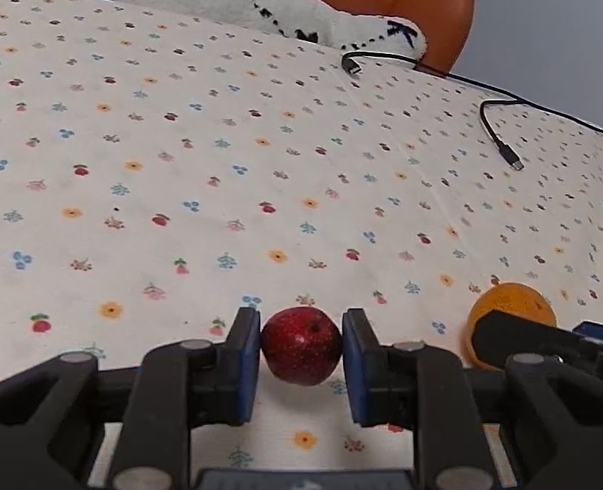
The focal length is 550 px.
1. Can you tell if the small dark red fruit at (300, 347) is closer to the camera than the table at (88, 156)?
yes
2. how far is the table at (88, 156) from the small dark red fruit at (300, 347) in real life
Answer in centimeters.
approx 15.3 centimeters
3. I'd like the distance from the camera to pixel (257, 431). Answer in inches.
6.9 inches or so.
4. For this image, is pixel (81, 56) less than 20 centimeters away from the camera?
no
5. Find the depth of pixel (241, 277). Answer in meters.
0.223 meters from the camera.
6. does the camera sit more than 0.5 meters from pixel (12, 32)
no
